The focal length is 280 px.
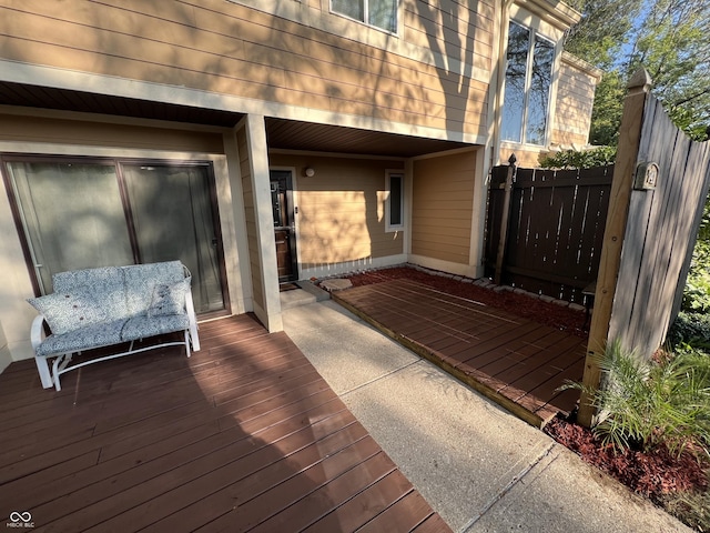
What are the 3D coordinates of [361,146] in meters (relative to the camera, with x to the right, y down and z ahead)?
(0.10, -2.03, 4.79)

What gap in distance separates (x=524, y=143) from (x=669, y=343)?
4.23 meters

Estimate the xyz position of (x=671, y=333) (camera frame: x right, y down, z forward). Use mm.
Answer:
(3292, 698, 2945)

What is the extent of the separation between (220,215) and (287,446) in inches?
112

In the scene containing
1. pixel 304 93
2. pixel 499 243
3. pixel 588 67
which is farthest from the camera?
pixel 588 67

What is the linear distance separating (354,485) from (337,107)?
3.51m

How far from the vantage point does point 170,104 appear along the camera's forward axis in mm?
2525

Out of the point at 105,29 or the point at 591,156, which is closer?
the point at 105,29

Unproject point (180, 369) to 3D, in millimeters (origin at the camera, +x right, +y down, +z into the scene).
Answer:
(-1656, 973, 2686)

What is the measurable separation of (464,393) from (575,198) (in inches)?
124

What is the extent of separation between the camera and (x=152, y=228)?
10.9 ft

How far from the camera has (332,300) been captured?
4609 mm

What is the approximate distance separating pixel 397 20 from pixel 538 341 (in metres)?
4.16

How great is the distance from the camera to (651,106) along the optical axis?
5.00 feet

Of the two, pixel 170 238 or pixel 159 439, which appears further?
pixel 170 238

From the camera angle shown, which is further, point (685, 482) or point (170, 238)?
point (170, 238)

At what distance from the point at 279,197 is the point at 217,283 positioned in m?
2.03

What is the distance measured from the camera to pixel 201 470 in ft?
5.40

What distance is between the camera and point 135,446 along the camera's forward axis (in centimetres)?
182

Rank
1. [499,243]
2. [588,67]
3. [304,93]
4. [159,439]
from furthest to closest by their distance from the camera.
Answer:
[588,67] > [499,243] > [304,93] > [159,439]

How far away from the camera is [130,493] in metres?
1.51

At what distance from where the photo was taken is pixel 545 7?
4.96m

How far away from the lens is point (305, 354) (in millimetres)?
2939
